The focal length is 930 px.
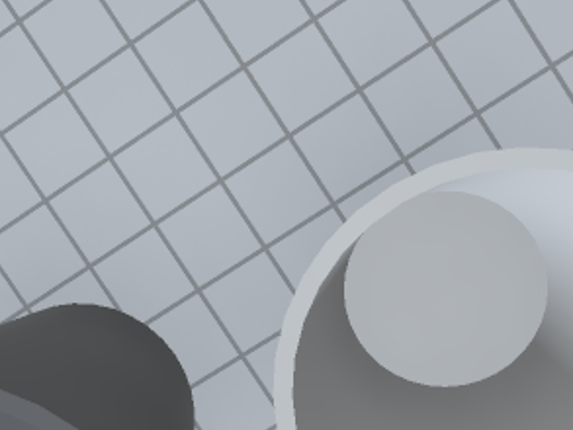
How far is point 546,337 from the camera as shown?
215 mm

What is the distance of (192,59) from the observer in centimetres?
21.7

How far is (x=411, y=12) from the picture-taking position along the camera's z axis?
215 millimetres

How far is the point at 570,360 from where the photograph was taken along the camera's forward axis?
202 mm

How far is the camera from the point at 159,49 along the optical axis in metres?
0.217
